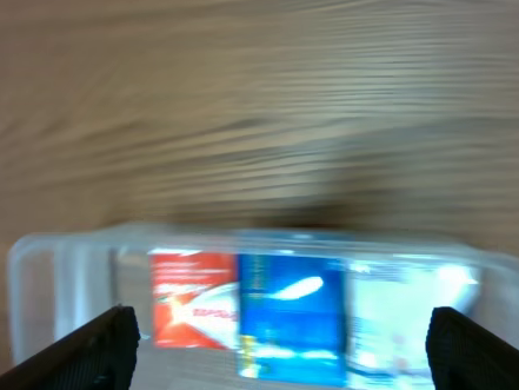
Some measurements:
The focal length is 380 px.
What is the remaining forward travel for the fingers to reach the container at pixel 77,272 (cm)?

Roughly 22.4 cm.

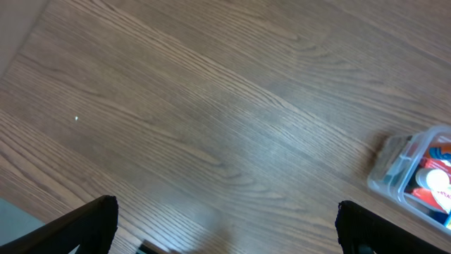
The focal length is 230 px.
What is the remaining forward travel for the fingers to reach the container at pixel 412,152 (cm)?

Roughly 22.1 cm.

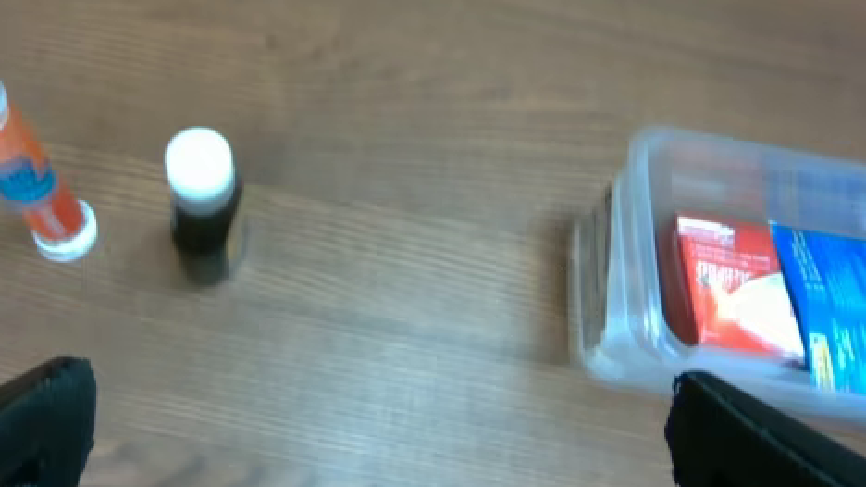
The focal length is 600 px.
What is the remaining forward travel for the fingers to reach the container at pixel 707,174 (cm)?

Roughly 25.9 cm.

